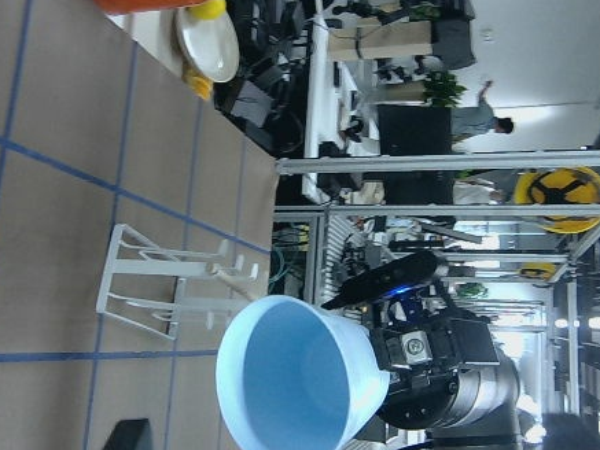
Point (x=177, y=168) and point (x=70, y=4) differ in depth, and the closer of them is point (x=70, y=4).
The vector from point (x=268, y=63) to point (x=203, y=144) has a length of 41.2 centimetres.
Between point (x=405, y=325) and point (x=268, y=63), the one closer to the camera is point (x=405, y=325).
In this photo, of point (x=36, y=313) and point (x=161, y=257), the one closer to the camera is point (x=36, y=313).
Along the camera's viewing axis, point (x=203, y=144) is 118.3 centimetres out.
A string stretched from point (x=177, y=168) to point (x=36, y=313) would measure 39.3 centimetres.
From point (x=405, y=325) to point (x=161, y=257) it is 67.9 centimetres.
